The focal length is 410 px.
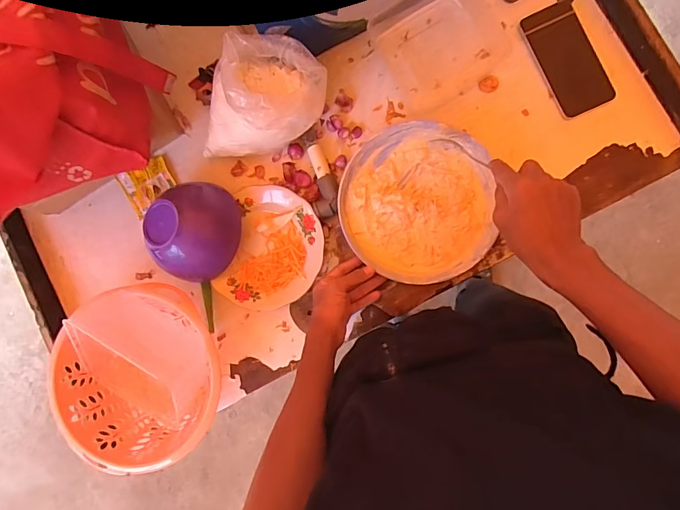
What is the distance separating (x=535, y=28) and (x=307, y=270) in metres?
0.482

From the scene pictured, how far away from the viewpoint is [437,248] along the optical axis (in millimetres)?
584

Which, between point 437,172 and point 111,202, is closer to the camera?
point 437,172

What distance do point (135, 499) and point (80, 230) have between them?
1.140 metres

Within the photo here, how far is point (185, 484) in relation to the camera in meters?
1.367

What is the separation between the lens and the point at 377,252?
59.4cm

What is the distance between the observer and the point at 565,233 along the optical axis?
0.406m

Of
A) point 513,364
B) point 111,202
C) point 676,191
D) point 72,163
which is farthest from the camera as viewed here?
point 676,191

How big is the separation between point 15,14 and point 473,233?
0.567 m

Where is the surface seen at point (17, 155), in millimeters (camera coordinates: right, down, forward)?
(-323, -100, 415)

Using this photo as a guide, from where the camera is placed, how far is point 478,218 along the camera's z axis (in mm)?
579

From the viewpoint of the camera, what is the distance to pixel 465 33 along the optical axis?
61.7 centimetres

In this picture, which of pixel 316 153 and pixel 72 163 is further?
pixel 316 153

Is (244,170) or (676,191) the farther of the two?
(676,191)

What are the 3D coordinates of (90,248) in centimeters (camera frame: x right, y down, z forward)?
(-40.7, -1.0, 67.8)

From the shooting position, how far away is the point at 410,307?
0.604 metres

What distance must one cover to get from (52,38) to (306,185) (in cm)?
33.8

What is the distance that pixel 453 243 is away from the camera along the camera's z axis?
1.898 ft

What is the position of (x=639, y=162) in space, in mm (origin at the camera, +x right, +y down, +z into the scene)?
(420, -130, 582)

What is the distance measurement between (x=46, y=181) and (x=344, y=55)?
0.443 metres

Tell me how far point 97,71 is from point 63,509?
5.020ft

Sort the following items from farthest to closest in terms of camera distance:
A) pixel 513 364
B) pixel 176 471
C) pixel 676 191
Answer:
pixel 176 471 → pixel 676 191 → pixel 513 364

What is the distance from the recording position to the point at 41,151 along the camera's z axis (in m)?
0.435
